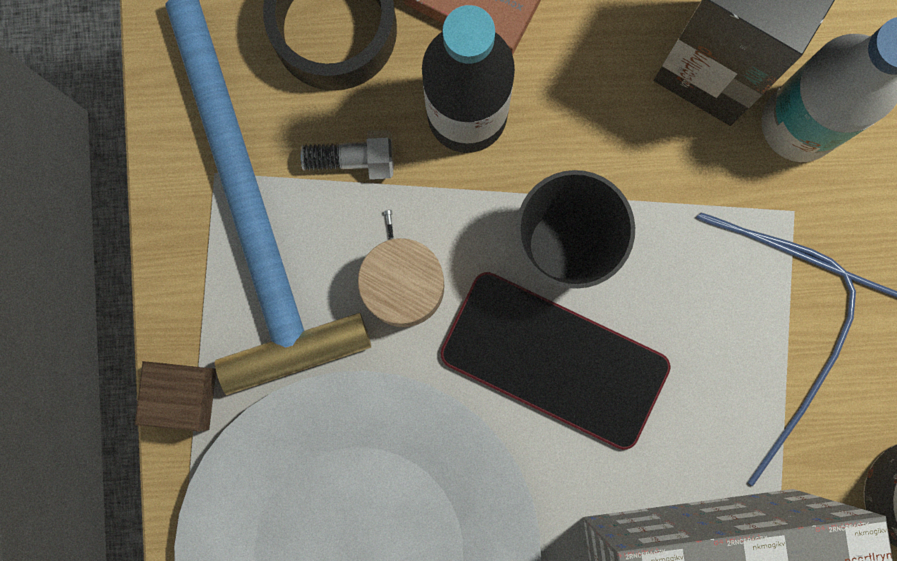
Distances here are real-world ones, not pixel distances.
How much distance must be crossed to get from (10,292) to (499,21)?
719mm

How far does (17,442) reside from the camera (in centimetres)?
144.6

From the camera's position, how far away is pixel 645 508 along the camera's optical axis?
978 millimetres

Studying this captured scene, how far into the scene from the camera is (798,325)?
991 millimetres

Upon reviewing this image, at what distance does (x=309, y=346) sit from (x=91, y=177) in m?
0.941

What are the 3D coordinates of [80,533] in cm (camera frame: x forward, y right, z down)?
(165.8, -45.1, 31.0)

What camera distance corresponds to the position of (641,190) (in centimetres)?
100.1

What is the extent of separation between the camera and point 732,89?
0.921 metres

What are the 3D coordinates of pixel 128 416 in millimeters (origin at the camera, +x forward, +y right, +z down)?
(1781, -421, 180)

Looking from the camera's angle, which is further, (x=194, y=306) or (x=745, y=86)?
(x=194, y=306)

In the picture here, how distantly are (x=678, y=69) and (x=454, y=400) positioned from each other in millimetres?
283

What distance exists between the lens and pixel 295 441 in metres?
0.977

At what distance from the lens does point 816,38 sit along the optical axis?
100.9 cm

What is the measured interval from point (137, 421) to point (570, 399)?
0.308 metres

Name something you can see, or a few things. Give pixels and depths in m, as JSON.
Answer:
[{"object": "cup", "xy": [575, 229], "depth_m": 0.993}]

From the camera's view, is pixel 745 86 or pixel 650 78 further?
pixel 650 78

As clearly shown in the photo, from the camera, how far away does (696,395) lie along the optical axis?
0.986 metres
